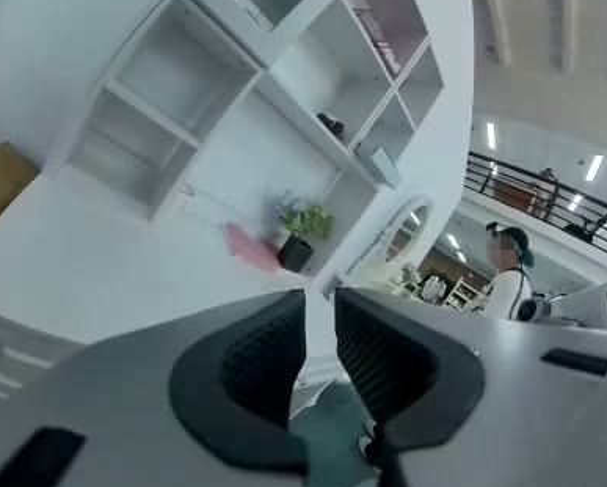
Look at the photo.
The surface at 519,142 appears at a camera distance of 404.4 cm.
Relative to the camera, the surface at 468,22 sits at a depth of 104.6 cm.
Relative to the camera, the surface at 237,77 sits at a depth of 55.2 cm.
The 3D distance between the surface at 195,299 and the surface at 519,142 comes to 687.4 cm.
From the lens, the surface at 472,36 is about 116.0 cm away.
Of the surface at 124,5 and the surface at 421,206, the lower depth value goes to the surface at 124,5.
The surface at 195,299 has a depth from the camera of 52.2 cm.
